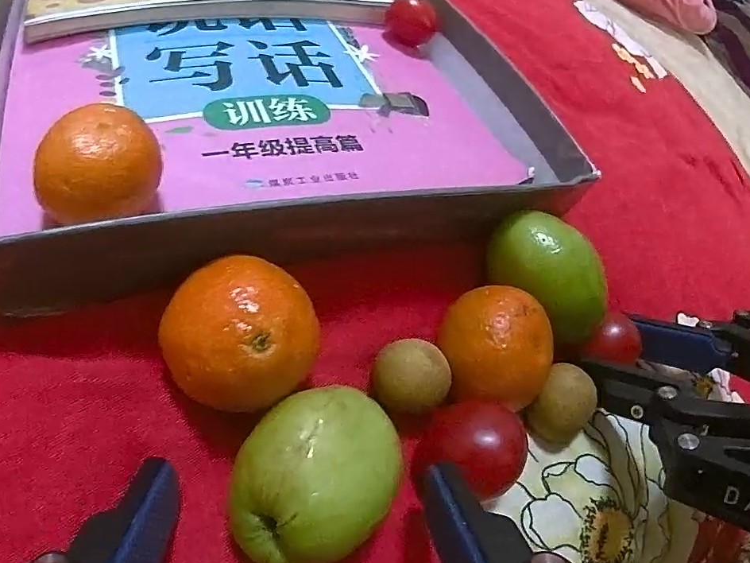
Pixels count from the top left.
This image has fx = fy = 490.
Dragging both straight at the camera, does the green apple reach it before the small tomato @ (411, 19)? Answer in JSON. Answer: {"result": "yes"}
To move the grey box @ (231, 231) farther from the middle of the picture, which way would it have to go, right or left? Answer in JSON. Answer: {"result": "left"}
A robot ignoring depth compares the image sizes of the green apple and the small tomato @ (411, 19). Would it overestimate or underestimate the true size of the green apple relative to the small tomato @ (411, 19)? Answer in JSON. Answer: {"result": "overestimate"}
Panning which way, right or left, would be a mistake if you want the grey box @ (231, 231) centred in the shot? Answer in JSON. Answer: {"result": "right"}
